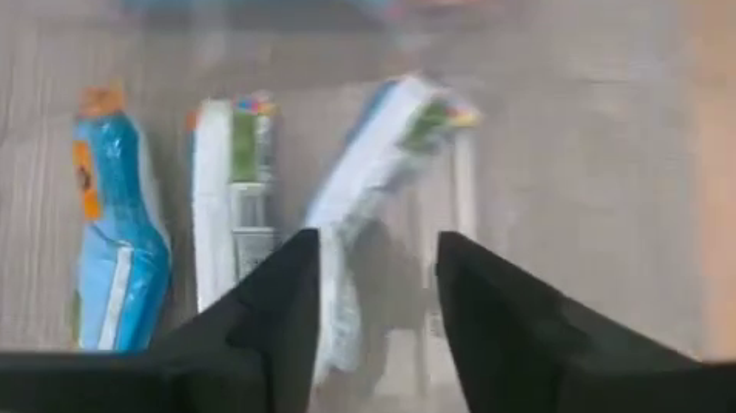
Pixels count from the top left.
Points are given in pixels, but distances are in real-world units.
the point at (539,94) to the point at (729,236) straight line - 92 mm
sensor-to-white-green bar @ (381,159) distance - 165 mm
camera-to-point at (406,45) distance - 204 mm
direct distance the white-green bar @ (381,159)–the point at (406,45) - 65 mm
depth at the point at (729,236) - 204 mm
